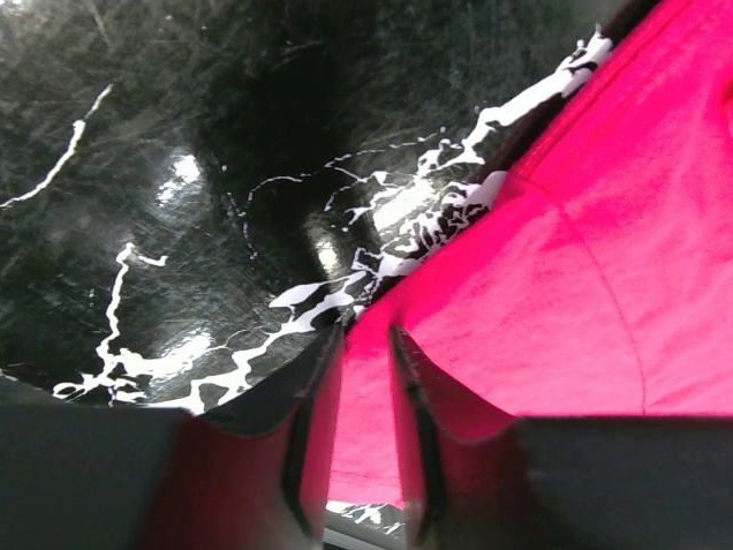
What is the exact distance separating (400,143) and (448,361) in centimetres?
8.9

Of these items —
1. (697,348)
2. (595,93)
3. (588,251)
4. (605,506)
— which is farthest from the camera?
(697,348)

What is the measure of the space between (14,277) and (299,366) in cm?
7.8

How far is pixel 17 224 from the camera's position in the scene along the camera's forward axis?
0.10 metres

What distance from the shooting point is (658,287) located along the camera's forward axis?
0.530 feet

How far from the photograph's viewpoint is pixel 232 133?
101 millimetres

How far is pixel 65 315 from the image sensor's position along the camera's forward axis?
0.12 meters

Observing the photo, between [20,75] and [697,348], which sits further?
[697,348]

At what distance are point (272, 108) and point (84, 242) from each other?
0.06 meters

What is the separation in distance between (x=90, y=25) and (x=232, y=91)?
27 mm

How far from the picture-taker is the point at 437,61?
0.329ft

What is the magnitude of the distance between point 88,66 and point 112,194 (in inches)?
1.12

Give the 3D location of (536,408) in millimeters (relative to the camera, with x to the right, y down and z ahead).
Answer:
(78, 62, 205)

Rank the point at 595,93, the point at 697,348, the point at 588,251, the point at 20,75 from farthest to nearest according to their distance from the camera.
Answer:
the point at 697,348, the point at 588,251, the point at 595,93, the point at 20,75

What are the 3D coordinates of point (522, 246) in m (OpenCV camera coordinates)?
(0.046, -0.009, 0.133)

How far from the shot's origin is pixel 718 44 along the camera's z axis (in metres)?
0.10

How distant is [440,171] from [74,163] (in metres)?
0.09

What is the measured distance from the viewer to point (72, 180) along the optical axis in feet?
0.33

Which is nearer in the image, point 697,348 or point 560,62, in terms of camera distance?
point 560,62

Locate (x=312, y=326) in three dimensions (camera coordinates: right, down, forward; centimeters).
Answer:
(-1.7, 1.7, 14.7)

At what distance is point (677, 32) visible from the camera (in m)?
0.10

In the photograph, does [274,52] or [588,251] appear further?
[588,251]

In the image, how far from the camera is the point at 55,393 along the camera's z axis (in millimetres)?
143
